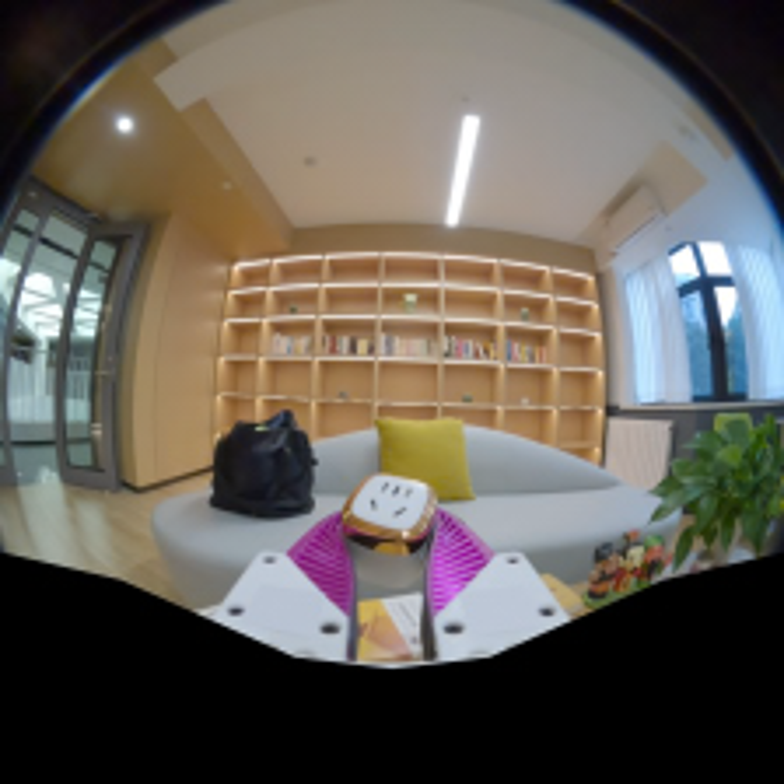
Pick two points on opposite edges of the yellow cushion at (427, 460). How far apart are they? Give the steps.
Actual size: about 36.2 cm
Opposite edges: (383, 460), (467, 460)
Apparent size = 467 - 383 = 84 px
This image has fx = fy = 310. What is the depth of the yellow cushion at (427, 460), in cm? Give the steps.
Distance from the camera = focal length * actual size / apparent size = 310 * 36.2 / 84 = 133.6 cm
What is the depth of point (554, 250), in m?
2.591
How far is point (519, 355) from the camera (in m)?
2.779
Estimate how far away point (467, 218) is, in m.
2.485
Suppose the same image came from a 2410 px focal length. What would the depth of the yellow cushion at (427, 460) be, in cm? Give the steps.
Distance from the camera = focal length * actual size / apparent size = 2410 * 36.2 / 84 = 1038.6 cm
